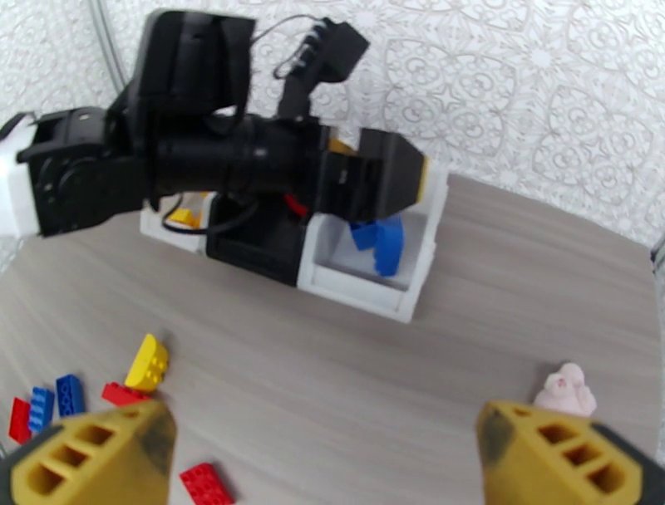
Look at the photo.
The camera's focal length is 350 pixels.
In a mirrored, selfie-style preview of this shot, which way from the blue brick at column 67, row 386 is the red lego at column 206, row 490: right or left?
Left.
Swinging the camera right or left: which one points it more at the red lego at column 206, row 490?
Left.
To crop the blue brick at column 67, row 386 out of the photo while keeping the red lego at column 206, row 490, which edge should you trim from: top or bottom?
Top.
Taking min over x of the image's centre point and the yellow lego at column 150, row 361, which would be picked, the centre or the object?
The object.
